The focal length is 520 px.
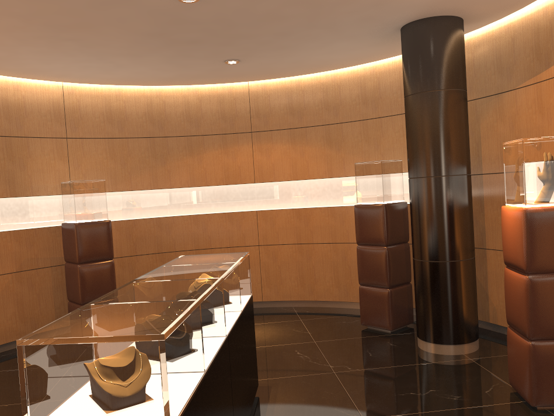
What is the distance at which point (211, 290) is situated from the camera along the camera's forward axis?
2857mm

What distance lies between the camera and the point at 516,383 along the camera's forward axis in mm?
4043

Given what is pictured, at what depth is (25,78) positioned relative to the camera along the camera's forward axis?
20.9ft

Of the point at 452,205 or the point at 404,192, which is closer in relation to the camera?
the point at 452,205

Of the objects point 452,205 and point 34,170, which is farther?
point 34,170

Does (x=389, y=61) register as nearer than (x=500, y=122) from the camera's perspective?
No

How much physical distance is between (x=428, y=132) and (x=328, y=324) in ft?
9.07

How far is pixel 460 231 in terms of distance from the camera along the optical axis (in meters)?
5.10

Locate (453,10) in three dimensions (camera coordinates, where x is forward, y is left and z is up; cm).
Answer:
(489, -165, 185)

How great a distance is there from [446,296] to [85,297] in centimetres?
406

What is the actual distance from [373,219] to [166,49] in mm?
2989

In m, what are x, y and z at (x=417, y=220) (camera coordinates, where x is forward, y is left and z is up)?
(5.26, -1.42, -0.13)

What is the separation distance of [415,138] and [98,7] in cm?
315

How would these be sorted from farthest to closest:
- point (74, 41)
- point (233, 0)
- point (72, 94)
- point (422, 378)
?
point (72, 94) → point (74, 41) → point (422, 378) → point (233, 0)

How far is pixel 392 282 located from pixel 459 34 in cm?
274

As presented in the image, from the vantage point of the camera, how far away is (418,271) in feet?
17.4

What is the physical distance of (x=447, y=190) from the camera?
5.07 m

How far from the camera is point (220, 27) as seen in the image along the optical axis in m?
4.90

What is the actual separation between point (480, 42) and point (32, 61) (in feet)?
16.0

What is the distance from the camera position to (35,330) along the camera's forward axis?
2.15 meters

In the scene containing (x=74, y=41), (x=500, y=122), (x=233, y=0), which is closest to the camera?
(x=233, y=0)

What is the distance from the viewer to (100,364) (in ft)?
6.57

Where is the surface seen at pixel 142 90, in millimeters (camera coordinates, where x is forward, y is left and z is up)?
(7336, 1916, 1663)
